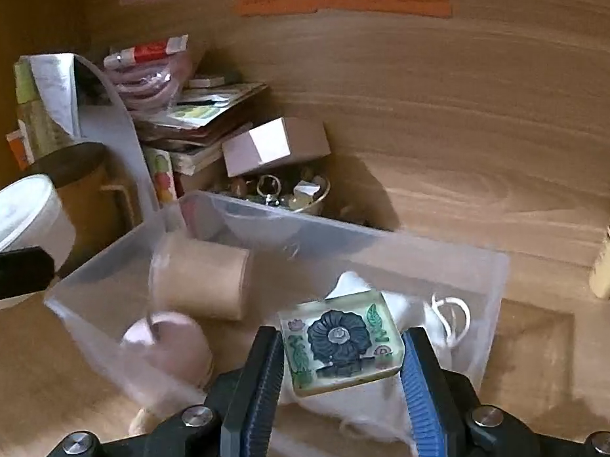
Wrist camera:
Pick the farther one: the white box located at [284, 140] or the square flower-printed tile located at [342, 341].
Answer:
Looks like the white box.
wondering how long the white box located at [284, 140] is
(Unit: cm) Round it.
Answer:
Around 10 centimetres long.
